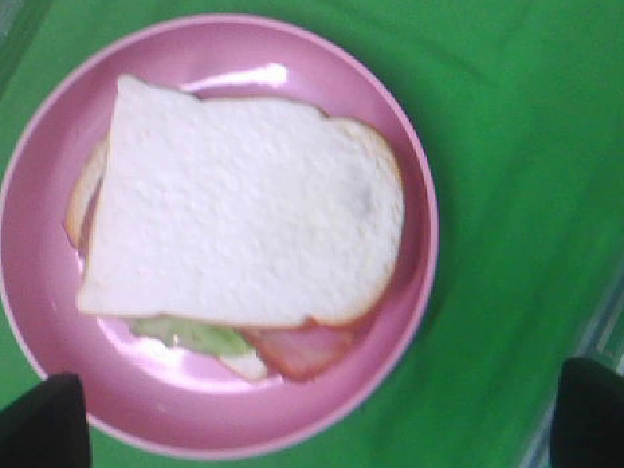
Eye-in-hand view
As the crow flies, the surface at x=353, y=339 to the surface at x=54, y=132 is 17.4 cm.
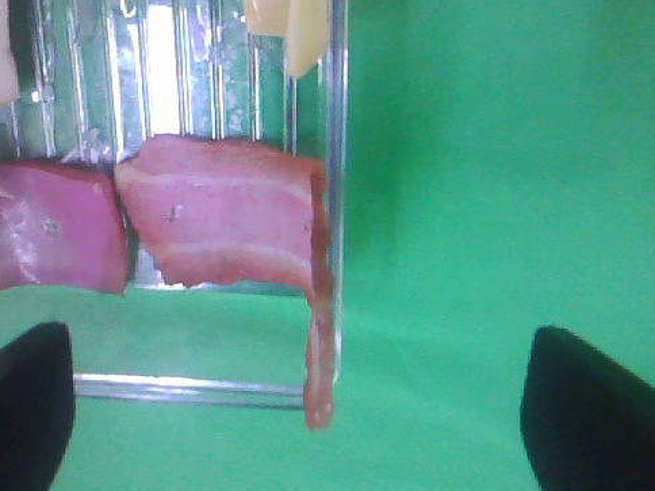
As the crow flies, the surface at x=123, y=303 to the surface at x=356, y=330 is 8.0 cm.
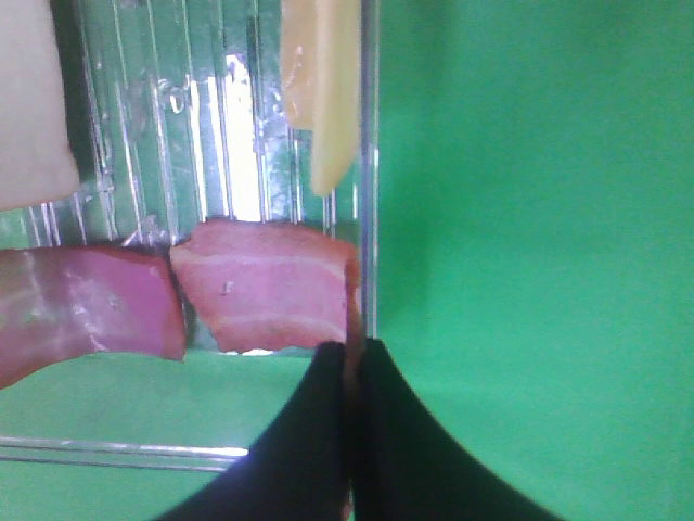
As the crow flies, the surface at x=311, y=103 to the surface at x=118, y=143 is 6.8 cm.
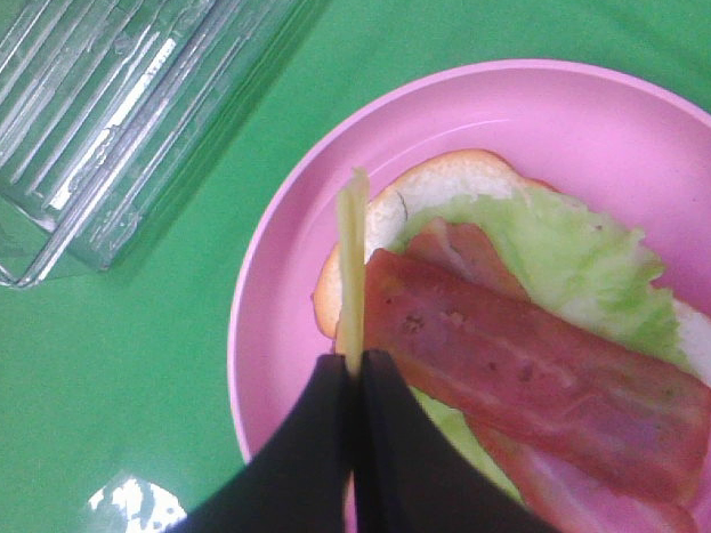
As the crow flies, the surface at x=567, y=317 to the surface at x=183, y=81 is 16.5 cm.
